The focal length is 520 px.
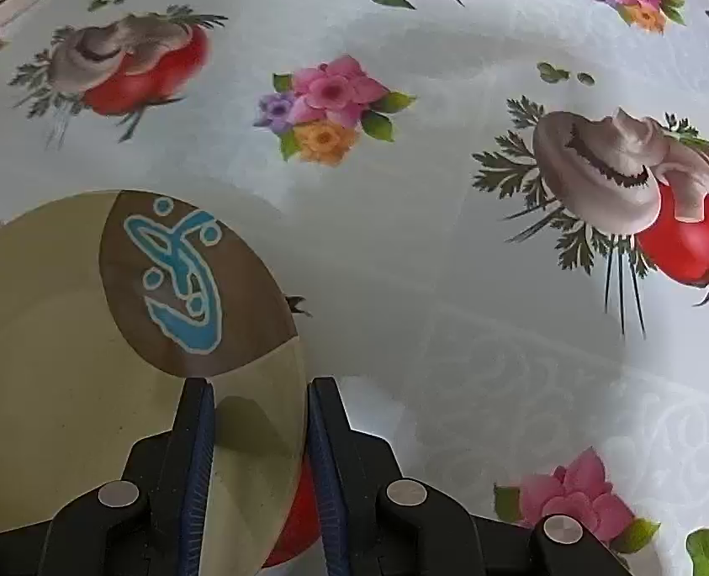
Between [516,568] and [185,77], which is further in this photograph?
[185,77]

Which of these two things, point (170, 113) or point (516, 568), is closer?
point (516, 568)

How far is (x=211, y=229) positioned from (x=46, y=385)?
0.230 feet

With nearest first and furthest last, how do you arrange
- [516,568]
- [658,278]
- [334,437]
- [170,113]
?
[516,568], [334,437], [658,278], [170,113]

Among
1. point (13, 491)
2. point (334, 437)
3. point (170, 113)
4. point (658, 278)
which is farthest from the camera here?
point (170, 113)

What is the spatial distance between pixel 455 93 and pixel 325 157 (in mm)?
59

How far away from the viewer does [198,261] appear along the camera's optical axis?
0.136 metres

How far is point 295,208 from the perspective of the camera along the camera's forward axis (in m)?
0.180

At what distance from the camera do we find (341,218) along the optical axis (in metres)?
0.177

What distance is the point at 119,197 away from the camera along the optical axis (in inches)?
5.88

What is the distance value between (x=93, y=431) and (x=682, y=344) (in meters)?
0.189

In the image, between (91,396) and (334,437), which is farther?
(91,396)

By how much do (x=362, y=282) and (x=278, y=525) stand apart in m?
0.085

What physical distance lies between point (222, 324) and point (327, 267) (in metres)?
0.051

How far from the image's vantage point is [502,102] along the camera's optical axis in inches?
7.50

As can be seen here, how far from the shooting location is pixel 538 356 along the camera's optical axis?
0.156m

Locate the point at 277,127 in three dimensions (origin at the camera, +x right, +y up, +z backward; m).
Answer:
(-0.029, 0.062, -0.193)

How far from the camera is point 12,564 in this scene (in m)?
0.056

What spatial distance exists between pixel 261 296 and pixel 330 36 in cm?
13.9

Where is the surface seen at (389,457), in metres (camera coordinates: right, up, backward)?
(0.007, -0.032, -0.094)

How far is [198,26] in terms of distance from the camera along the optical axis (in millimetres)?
220

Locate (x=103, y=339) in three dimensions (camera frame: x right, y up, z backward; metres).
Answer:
(-0.072, -0.016, -0.137)

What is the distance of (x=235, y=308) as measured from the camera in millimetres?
130
